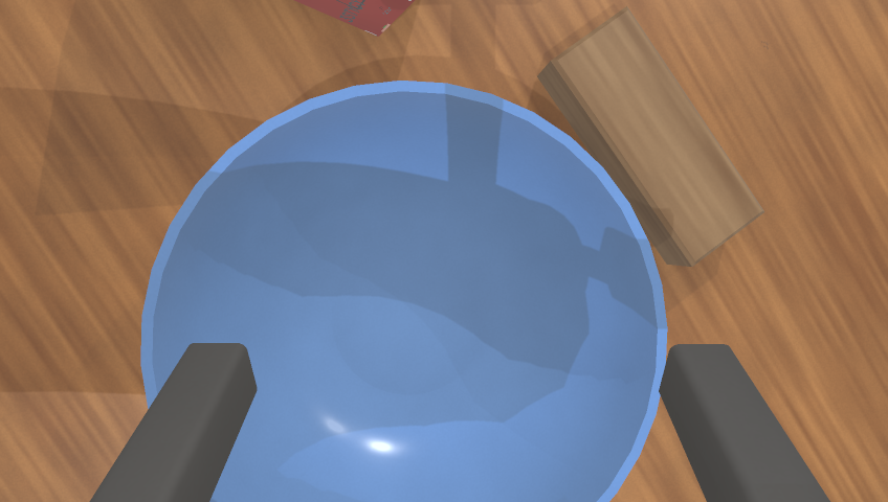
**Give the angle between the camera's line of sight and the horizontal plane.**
roughly 85°

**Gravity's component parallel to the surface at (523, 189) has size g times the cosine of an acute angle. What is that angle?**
roughly 32°

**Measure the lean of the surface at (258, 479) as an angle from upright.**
roughly 21°

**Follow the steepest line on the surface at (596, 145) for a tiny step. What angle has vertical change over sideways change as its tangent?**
roughly 90°

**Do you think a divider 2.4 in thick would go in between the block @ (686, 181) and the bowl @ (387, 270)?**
no

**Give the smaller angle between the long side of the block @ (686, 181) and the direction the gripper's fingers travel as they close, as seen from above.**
roughly 54°

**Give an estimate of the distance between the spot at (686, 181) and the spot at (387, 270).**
roughly 4.4 in

